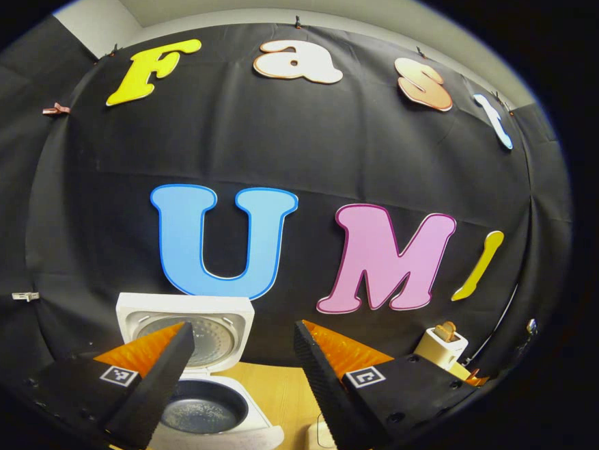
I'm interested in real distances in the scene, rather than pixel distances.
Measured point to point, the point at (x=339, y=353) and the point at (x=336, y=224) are 38.2 cm apart.
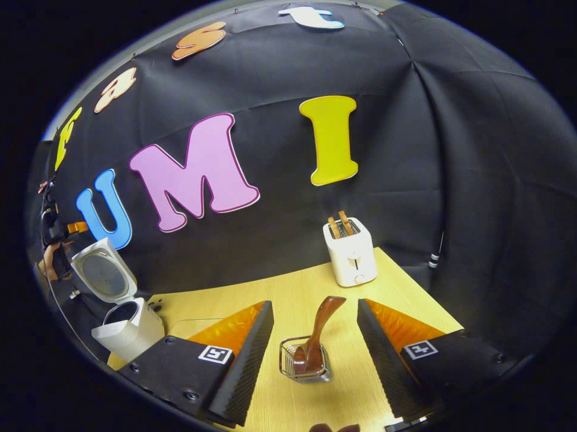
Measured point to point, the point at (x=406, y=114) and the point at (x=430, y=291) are 74.1 cm apart.
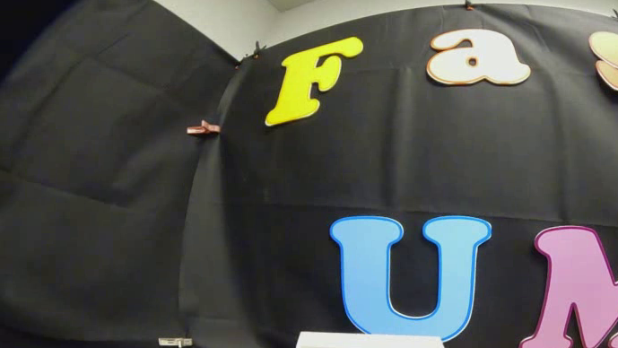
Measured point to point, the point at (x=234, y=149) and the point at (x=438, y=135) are 61.6 cm apart.
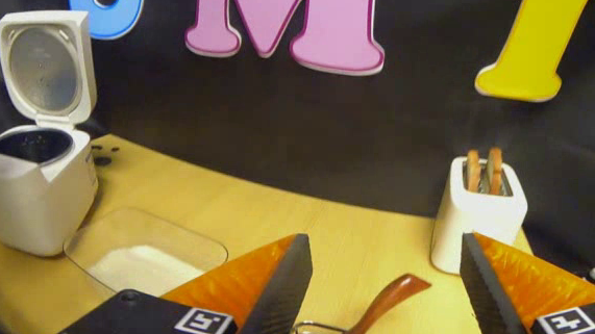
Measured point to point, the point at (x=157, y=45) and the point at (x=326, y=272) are 55.4 cm apart.
